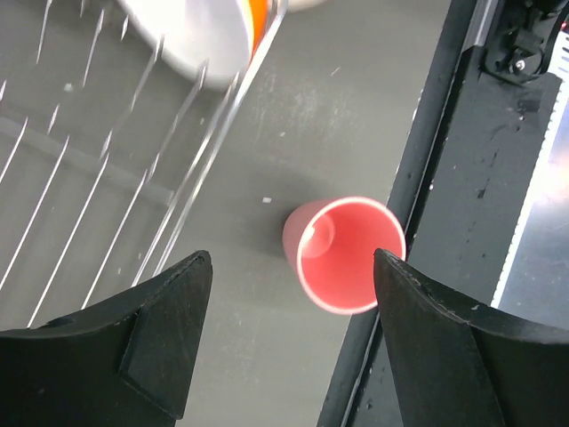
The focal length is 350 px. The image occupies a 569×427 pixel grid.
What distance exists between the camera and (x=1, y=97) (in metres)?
0.267

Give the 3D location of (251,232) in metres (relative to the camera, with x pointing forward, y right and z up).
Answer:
(0.323, -0.035, -0.017)

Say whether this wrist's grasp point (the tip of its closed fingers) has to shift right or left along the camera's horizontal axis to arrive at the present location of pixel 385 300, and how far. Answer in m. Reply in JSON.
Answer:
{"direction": "right", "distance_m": 0.035}

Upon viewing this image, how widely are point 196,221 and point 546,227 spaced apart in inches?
15.04

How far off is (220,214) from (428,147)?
0.229m

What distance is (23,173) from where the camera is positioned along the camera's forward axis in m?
0.276

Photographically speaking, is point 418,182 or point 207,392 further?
point 418,182

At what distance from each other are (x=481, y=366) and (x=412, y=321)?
3.7 centimetres

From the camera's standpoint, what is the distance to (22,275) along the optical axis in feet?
0.932

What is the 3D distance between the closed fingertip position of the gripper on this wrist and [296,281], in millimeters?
194

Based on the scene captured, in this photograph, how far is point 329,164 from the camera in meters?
0.332

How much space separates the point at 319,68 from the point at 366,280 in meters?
0.196

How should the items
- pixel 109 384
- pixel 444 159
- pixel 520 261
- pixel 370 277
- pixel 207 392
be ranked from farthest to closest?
pixel 520 261 > pixel 444 159 > pixel 207 392 > pixel 370 277 > pixel 109 384

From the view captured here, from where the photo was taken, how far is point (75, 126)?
28.1 cm

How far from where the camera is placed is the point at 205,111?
0.302 metres

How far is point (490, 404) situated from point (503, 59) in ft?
1.290

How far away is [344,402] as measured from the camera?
0.376 metres

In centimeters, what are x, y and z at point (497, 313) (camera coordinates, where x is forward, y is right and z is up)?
(8.1, 4.9, -2.3)

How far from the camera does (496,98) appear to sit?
1.180 ft

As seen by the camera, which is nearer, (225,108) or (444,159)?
(225,108)

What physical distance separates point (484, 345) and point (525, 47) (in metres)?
0.398

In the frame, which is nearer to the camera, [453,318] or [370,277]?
[453,318]

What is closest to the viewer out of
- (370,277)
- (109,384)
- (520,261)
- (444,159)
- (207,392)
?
(109,384)

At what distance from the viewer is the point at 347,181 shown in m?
0.338

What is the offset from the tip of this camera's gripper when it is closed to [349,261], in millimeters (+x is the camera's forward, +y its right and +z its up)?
(145, 51, -21)

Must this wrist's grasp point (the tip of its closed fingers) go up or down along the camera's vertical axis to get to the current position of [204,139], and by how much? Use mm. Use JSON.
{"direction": "up", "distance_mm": 85}

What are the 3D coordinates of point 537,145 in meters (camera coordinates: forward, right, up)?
(0.373, 0.270, 0.074)
